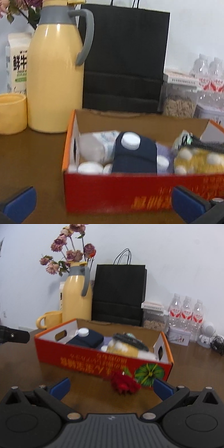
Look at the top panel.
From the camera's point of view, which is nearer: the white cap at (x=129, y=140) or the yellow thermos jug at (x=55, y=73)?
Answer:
the white cap
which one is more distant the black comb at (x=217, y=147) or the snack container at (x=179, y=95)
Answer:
the snack container
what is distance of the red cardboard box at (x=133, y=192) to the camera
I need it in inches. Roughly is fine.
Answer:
approx. 10 inches
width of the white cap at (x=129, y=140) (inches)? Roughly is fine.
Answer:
approx. 1 inch
